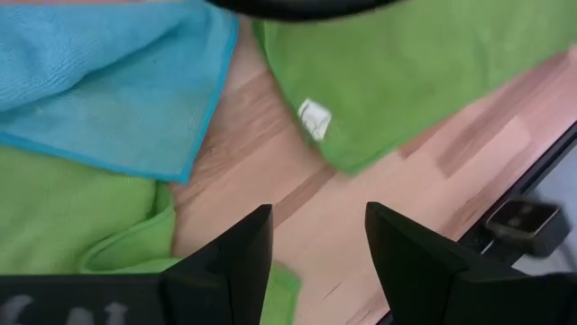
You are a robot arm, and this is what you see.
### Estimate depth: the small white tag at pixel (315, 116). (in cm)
Close to 23.7 centimeters.

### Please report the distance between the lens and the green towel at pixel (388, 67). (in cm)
Around 25.7 centimeters.

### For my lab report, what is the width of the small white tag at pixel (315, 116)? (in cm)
Just about 2.6 centimeters.

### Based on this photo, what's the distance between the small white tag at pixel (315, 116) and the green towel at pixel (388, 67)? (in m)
Somewhere around 0.083 meters.

